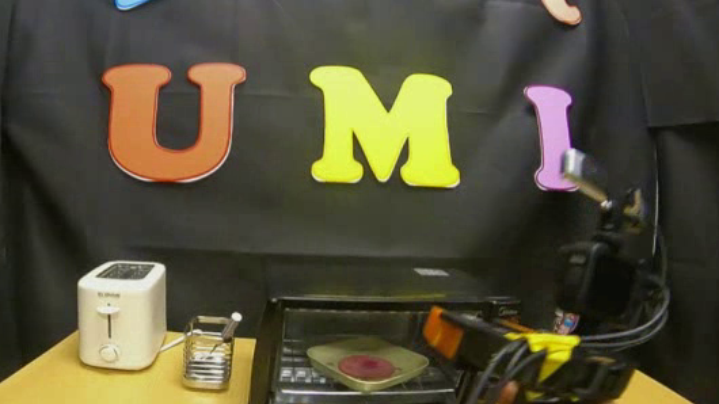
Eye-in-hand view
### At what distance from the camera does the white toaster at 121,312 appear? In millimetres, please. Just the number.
505

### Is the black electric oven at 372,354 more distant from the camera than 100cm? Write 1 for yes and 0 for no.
0

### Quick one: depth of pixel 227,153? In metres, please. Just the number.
0.834

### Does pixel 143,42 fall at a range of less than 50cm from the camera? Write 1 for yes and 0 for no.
0

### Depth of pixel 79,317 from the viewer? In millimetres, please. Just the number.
495

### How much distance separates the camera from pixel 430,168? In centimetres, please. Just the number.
93.2

